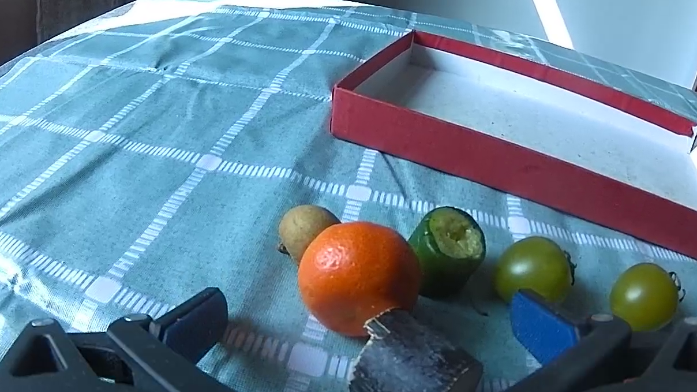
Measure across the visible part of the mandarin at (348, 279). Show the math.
Real size ≈ 4.3 cm
Opposite edges: (305, 305), (409, 245)
Apparent size = √((409 − 305)² + (305 − 245)²) = 120 px
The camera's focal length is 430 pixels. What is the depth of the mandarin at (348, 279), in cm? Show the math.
Depth = focal length × real size / apparent size = 430 × 4.3 / 120 = 15.4 cm
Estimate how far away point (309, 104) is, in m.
0.312
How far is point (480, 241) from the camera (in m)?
0.178
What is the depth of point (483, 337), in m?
0.167
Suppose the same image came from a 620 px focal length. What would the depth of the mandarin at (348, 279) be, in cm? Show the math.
Depth = focal length × real size / apparent size = 620 × 4.3 / 120 = 22.2 cm
